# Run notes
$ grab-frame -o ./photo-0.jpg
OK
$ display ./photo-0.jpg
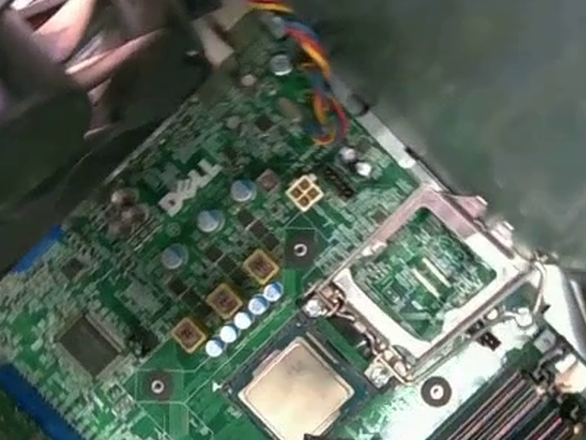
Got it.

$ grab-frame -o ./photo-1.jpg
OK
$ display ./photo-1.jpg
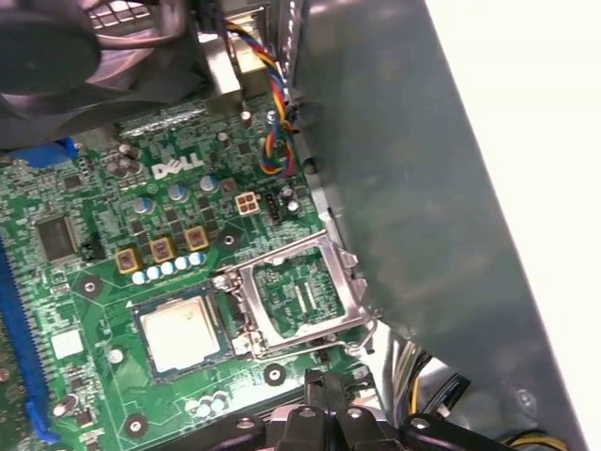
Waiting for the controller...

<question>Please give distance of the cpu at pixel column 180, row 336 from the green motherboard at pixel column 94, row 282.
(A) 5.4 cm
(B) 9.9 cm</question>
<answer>A</answer>
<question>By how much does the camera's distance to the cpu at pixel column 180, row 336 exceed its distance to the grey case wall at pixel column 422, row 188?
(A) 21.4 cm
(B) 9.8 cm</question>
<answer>B</answer>
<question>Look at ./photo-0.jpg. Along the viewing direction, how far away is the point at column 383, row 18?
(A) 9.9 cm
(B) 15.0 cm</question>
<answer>B</answer>
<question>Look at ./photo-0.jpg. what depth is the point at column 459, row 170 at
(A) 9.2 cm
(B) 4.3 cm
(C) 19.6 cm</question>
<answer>C</answer>
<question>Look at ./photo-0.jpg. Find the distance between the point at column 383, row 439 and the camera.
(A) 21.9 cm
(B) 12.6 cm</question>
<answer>A</answer>
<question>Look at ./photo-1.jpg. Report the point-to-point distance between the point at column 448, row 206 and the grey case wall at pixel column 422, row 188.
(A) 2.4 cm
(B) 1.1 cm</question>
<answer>B</answer>
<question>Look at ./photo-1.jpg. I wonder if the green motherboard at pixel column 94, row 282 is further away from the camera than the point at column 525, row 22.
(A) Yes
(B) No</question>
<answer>A</answer>
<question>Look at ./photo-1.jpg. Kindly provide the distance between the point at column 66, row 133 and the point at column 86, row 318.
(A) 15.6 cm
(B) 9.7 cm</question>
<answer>B</answer>
